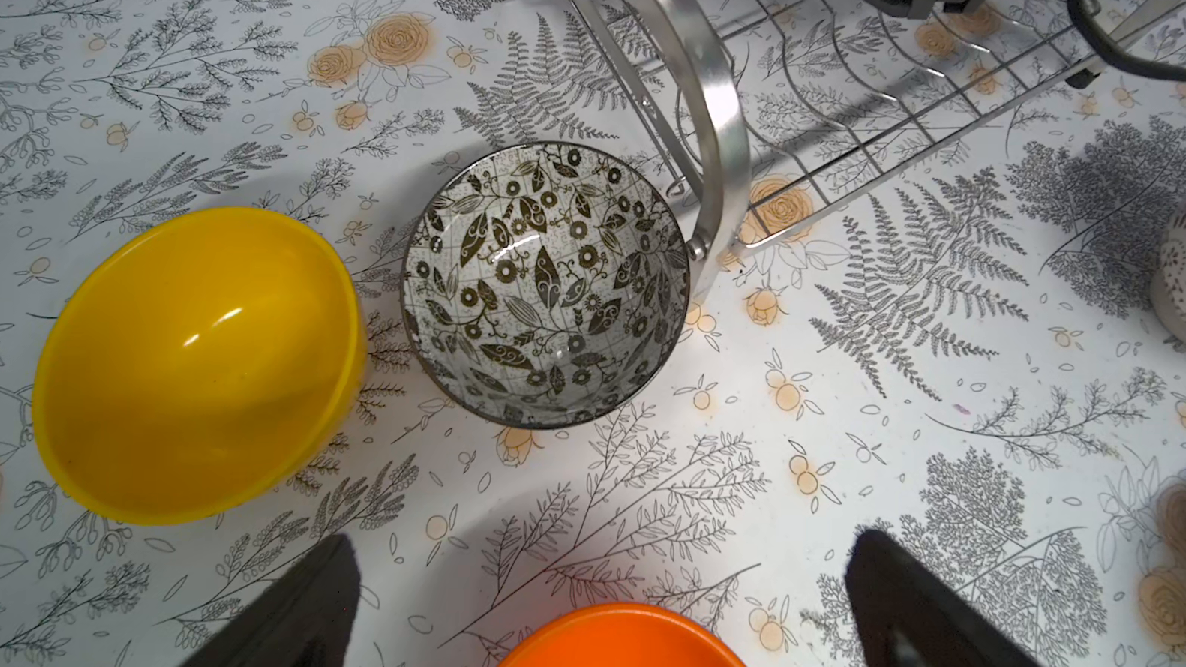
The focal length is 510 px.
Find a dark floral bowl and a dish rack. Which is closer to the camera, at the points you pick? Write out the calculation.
Dark floral bowl: at (544, 284), depth ≈ 25.6 cm
Dish rack: at (720, 133), depth ≈ 15.1 cm
Depths: 15.1 < 25.6
Answer: dish rack
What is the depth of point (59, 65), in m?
0.299
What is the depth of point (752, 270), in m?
0.276
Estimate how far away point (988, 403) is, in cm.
25.7
